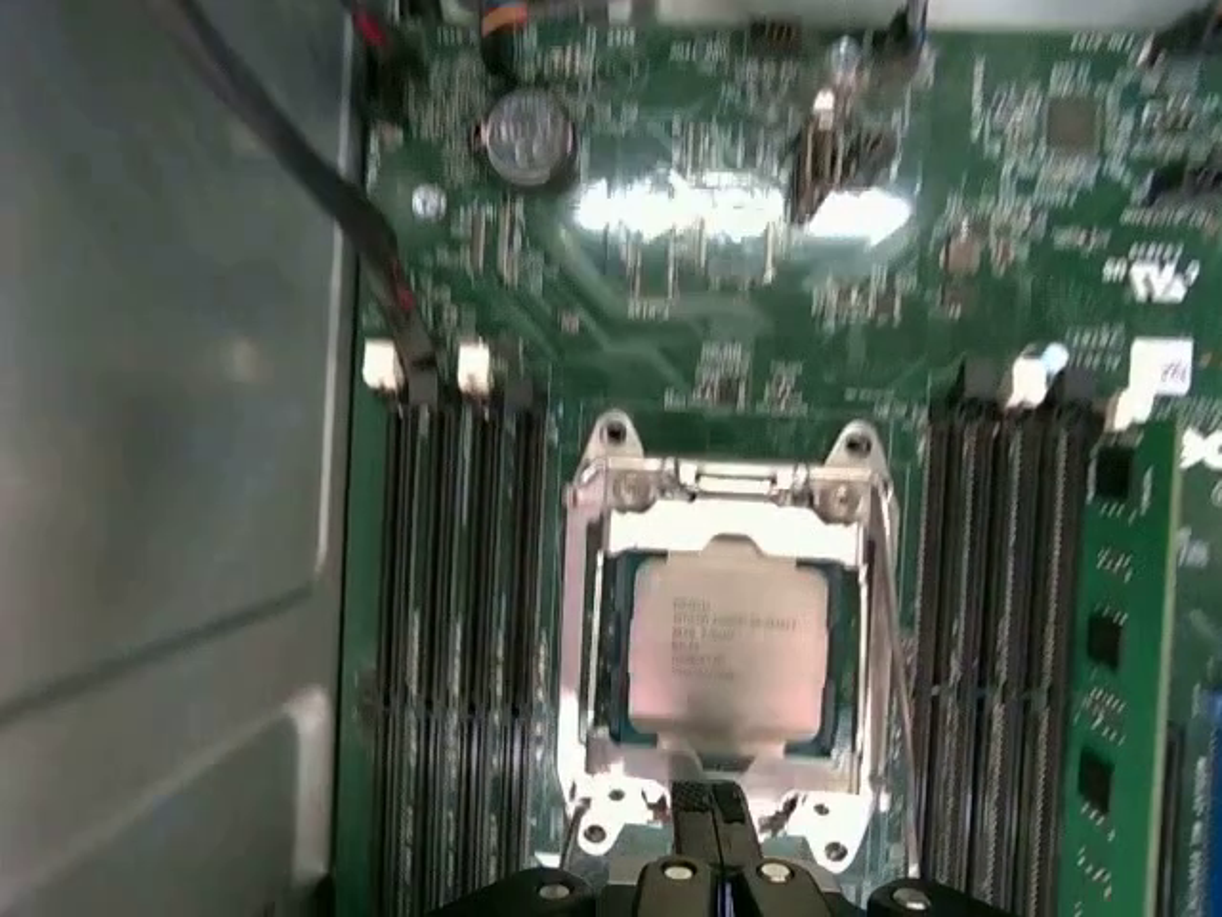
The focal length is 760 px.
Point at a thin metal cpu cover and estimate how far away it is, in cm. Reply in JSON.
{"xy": [718, 577], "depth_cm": 16.7}
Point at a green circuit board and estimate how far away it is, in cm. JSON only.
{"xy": [652, 287], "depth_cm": 17.5}
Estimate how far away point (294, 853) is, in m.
0.175
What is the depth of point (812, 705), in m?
0.166
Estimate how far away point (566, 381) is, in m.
0.177
